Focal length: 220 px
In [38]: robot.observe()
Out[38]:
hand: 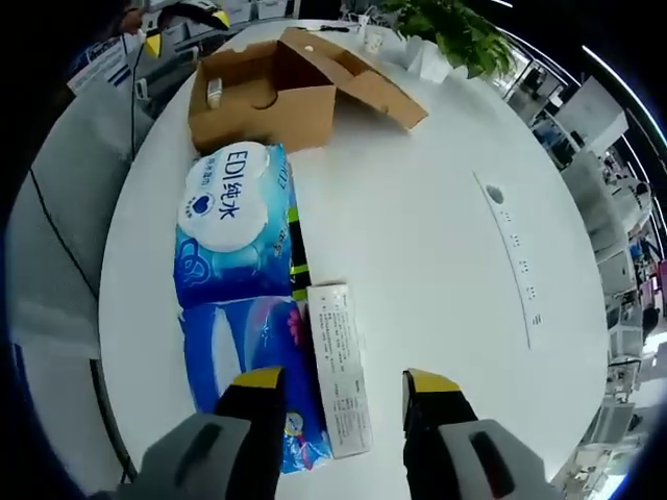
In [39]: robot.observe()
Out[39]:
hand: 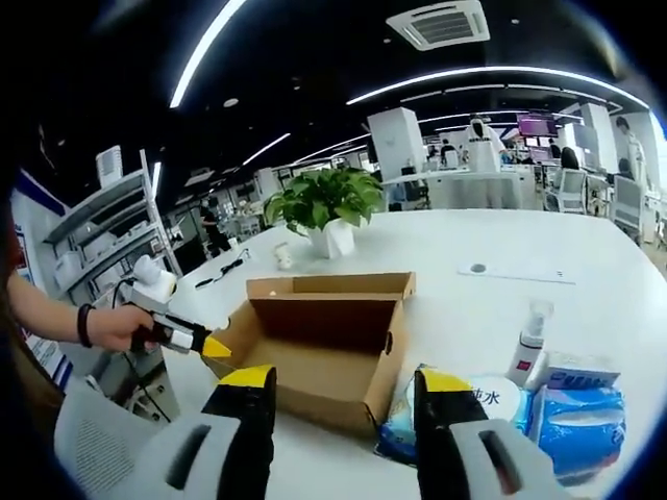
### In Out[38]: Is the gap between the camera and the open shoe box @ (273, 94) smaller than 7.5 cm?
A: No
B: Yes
A

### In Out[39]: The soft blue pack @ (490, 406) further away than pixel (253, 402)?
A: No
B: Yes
B

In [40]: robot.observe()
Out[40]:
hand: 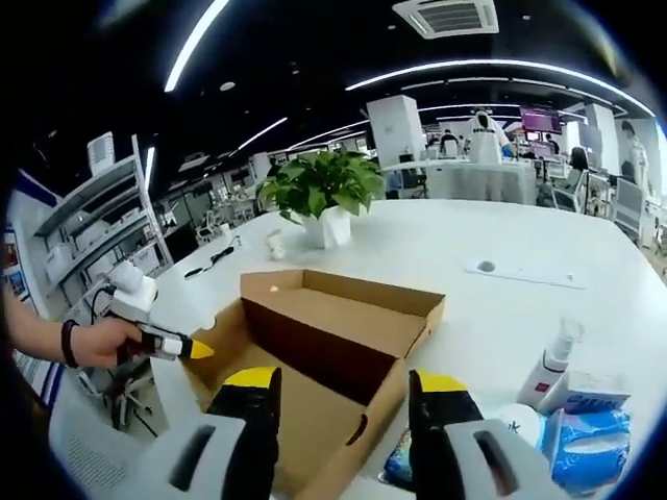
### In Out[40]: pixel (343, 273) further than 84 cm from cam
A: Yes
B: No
B

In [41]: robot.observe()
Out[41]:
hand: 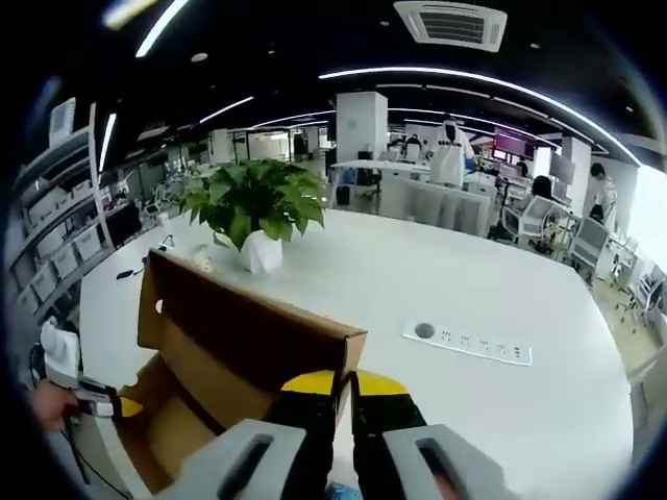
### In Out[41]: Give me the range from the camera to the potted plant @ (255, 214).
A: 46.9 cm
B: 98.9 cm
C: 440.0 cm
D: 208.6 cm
A

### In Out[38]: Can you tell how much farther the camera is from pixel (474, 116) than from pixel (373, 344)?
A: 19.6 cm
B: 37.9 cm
A

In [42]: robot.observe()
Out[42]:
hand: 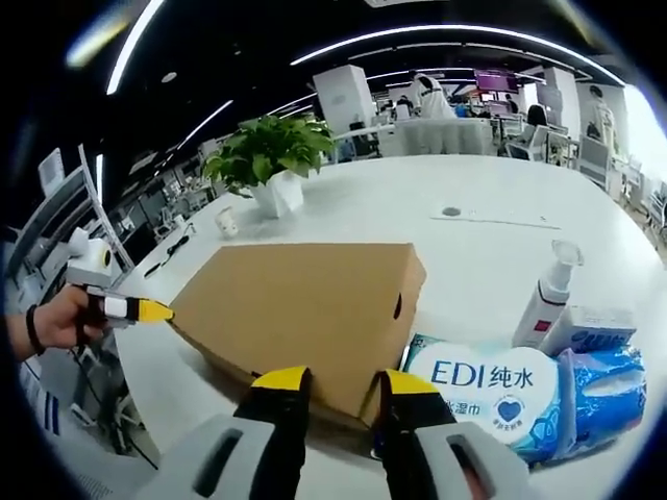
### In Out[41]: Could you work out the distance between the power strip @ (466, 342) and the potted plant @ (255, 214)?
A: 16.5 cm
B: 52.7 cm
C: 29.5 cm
B

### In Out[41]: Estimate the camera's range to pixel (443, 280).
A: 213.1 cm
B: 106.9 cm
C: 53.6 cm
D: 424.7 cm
C

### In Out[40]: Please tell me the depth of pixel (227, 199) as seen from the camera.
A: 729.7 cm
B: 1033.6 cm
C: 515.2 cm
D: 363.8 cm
C

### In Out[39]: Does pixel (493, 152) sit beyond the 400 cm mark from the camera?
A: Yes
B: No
B

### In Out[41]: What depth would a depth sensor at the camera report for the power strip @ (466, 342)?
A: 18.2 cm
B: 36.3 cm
B

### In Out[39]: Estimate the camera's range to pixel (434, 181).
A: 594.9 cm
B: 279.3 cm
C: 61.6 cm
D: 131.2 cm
B

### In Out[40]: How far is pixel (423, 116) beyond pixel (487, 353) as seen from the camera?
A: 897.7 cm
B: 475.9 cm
B

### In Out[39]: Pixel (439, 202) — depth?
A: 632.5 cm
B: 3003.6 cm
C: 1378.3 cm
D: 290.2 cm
D

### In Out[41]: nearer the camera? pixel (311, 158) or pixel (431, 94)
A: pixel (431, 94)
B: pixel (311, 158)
A

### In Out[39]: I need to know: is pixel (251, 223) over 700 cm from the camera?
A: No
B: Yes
A

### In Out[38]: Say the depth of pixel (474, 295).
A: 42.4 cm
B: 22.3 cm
B

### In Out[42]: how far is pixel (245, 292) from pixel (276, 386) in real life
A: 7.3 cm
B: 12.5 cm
B

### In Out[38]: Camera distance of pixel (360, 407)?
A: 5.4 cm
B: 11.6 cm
B

